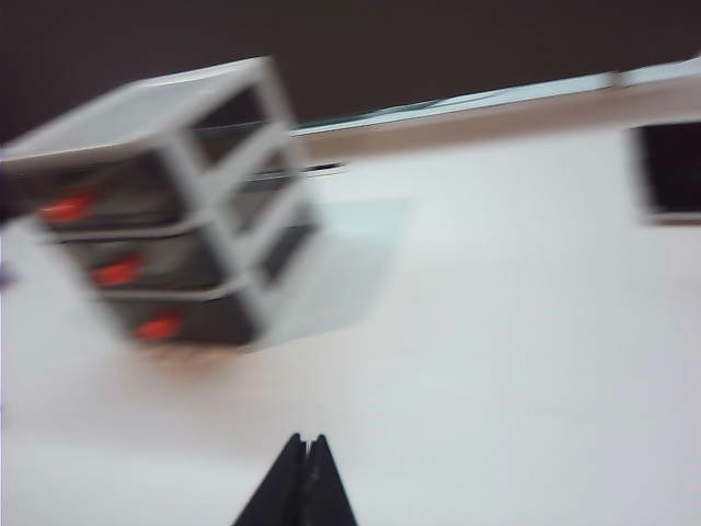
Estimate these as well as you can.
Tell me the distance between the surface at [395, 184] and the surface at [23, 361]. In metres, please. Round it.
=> 0.37 metres
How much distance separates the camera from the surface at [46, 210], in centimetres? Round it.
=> 31 centimetres
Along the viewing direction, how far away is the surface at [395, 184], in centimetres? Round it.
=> 51 centimetres
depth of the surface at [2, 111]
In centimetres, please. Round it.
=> 85 centimetres
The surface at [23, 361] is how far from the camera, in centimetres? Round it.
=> 41 centimetres
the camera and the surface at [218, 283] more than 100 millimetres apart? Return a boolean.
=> true
